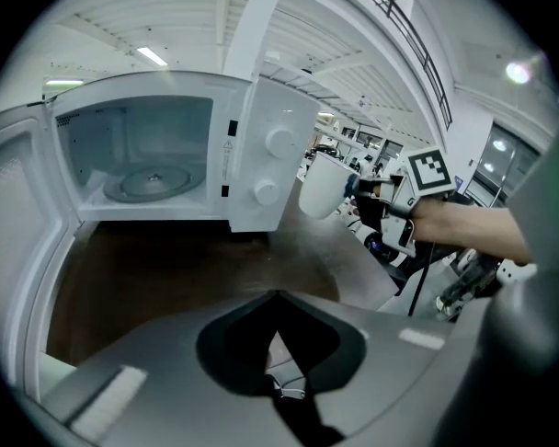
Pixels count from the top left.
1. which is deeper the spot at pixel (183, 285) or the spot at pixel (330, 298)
the spot at pixel (330, 298)
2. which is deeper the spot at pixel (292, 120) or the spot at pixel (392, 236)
the spot at pixel (392, 236)
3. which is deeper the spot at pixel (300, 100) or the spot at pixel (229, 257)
the spot at pixel (229, 257)
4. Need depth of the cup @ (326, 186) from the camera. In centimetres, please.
19.0 centimetres
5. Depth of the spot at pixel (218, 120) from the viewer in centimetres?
15.1 centimetres
